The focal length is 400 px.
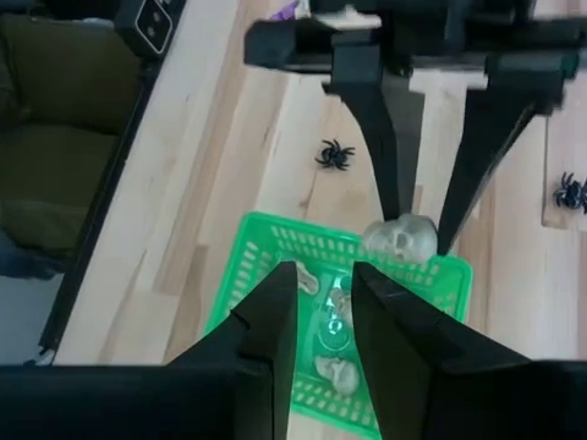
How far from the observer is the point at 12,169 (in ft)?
1.819

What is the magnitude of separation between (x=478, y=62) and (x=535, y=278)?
0.192 metres

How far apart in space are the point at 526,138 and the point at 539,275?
0.109 meters

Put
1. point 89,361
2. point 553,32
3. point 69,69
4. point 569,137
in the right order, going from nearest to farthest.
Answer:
1. point 553,32
2. point 569,137
3. point 89,361
4. point 69,69

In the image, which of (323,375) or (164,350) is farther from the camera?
(164,350)

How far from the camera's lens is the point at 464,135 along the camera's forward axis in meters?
0.152

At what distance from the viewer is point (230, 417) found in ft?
0.114

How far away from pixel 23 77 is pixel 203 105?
0.414 metres

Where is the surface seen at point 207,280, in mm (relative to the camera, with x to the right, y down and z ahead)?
(-71, 50, 328)

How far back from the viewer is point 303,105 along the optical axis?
0.361m

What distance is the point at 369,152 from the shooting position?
178mm

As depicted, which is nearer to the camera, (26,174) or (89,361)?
(89,361)

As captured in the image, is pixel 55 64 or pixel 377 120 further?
pixel 55 64

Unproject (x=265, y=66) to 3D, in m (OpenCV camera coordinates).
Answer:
(-0.013, -0.072, 0.185)

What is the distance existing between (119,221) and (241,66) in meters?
0.190

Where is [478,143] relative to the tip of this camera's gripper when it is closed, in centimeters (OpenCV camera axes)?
(6.0, -4.7, 4.1)

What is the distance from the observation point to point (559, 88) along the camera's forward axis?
5.18 inches

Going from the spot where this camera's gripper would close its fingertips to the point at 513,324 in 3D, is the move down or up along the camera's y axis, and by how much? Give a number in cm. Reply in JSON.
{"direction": "down", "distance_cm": 5.5}

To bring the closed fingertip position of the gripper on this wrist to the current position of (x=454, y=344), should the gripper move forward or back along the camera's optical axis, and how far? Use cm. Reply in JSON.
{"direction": "back", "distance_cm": 4.5}

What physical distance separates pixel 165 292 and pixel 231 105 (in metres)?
0.182

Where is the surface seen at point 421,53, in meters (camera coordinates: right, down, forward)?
(0.050, -0.065, 0.153)

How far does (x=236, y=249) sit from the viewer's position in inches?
10.64

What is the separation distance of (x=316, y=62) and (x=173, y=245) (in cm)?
22.0

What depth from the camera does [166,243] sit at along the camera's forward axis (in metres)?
0.345

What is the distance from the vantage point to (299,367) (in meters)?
0.289

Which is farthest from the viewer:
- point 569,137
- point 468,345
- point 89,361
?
point 89,361

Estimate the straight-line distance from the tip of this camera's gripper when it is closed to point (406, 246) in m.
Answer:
0.069
